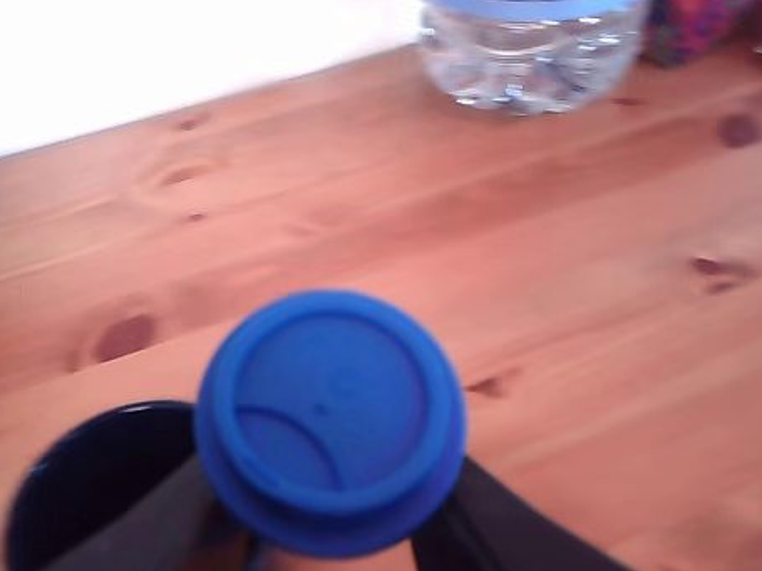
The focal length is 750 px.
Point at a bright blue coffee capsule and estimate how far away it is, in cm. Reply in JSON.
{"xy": [332, 421], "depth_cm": 9.6}
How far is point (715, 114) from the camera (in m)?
0.505
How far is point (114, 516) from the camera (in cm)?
27.3
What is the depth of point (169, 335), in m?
0.409
